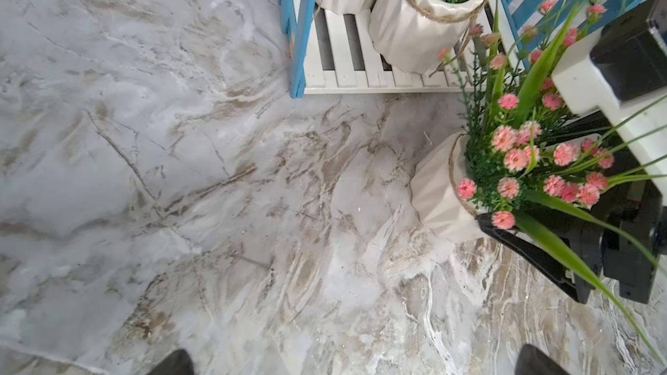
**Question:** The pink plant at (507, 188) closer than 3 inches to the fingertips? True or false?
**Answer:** False

